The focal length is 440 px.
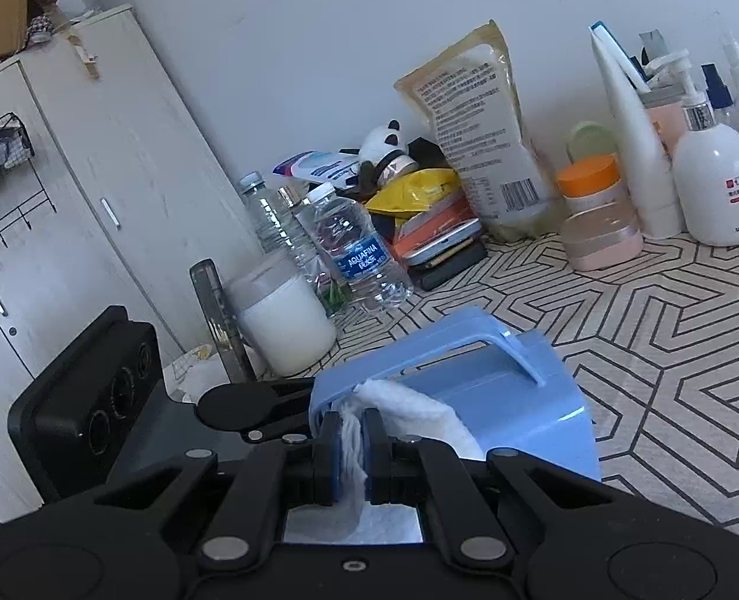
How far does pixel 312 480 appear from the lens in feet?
0.299

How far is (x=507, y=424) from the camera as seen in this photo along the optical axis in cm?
14.6

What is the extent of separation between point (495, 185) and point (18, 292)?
3.243 feet

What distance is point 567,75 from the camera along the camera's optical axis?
0.411m

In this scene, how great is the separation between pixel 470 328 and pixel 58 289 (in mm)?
1005

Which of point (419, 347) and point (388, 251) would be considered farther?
point (388, 251)

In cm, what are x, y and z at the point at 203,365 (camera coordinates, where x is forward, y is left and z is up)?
(50.3, 20.3, -7.8)

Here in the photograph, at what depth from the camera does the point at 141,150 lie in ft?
3.148

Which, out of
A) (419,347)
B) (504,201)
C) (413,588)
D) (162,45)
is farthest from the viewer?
(162,45)

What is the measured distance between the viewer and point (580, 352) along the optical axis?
0.809 feet

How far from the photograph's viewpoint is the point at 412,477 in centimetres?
9.0

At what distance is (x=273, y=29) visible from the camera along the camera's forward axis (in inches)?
27.24

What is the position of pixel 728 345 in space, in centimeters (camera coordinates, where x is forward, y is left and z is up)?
(17.3, -19.2, -2.0)

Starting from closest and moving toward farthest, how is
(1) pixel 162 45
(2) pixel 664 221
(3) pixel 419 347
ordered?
(3) pixel 419 347 → (2) pixel 664 221 → (1) pixel 162 45

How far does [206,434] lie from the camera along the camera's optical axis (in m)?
0.193

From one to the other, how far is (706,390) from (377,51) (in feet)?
2.015

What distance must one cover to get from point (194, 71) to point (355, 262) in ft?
2.718

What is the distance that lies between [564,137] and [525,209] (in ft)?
0.435

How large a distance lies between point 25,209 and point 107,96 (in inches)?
14.20

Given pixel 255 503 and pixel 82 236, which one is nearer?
pixel 255 503

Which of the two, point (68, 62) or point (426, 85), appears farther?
point (68, 62)

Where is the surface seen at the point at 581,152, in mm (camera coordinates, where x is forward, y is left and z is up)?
(401, -222, 157)

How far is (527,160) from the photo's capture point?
382 mm
